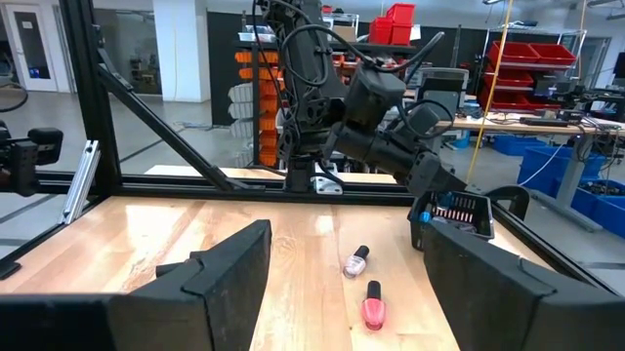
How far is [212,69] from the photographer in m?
4.339

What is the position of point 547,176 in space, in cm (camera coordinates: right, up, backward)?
(207.6, 0.6, -280.2)

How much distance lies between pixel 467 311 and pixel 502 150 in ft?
15.086

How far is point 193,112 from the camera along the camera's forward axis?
4.546m

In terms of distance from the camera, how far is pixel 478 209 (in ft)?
1.713

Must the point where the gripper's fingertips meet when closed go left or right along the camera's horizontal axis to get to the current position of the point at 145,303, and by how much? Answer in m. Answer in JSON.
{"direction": "left", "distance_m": 0.033}

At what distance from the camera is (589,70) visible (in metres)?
4.405

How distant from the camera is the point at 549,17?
4385 mm

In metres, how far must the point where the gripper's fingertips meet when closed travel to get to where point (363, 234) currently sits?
0.409

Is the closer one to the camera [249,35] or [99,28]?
[99,28]

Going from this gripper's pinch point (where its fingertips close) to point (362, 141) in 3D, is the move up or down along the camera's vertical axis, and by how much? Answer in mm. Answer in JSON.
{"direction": "up", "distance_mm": 69}

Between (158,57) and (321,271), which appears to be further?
(158,57)

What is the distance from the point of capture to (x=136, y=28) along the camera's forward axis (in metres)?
4.500

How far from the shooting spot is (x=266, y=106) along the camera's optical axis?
98.06 inches

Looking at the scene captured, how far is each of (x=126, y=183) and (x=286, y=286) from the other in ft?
1.368

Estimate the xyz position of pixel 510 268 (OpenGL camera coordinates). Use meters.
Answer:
(0.043, -0.020, -0.069)

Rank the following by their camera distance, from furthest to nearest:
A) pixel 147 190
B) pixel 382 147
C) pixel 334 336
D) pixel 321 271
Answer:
1. pixel 147 190
2. pixel 382 147
3. pixel 321 271
4. pixel 334 336

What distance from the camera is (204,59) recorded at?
4654mm

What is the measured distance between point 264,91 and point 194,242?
2.145 metres

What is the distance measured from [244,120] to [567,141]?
2.852 meters

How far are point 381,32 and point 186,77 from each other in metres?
3.579

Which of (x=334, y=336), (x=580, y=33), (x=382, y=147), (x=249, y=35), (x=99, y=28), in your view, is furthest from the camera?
(x=580, y=33)

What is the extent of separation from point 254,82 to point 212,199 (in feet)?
6.535

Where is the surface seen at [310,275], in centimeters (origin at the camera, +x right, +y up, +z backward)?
(-0.7, -12.5, -40.2)

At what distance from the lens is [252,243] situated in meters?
0.084

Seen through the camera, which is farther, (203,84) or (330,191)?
(203,84)

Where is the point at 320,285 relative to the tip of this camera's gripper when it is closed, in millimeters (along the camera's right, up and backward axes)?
(-4, -113, -277)
